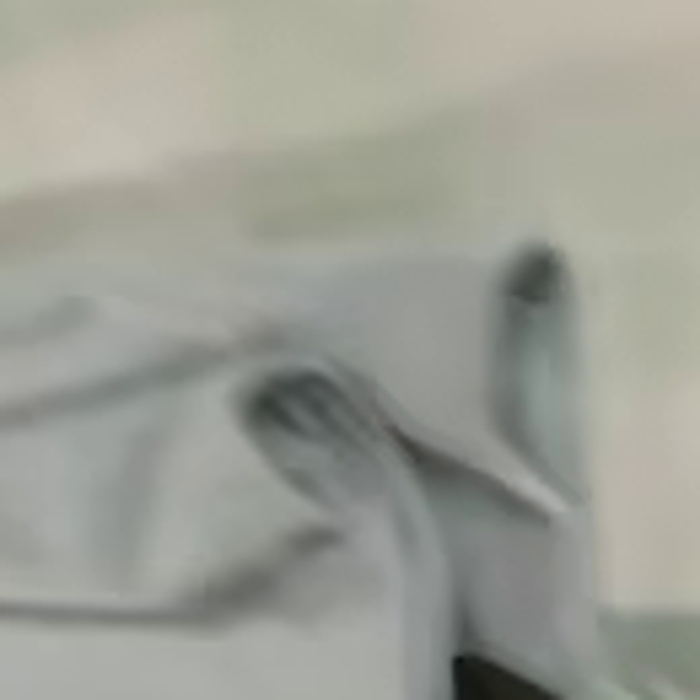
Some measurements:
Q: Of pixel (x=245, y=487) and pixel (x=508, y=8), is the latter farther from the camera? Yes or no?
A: no
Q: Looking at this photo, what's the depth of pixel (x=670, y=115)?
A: I'd say 0.198 m.
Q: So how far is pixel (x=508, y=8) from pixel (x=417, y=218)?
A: The distance is about 0.037 m.
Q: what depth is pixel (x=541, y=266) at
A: 0.212 m, roughly.
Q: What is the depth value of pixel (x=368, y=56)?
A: 0.213 m.
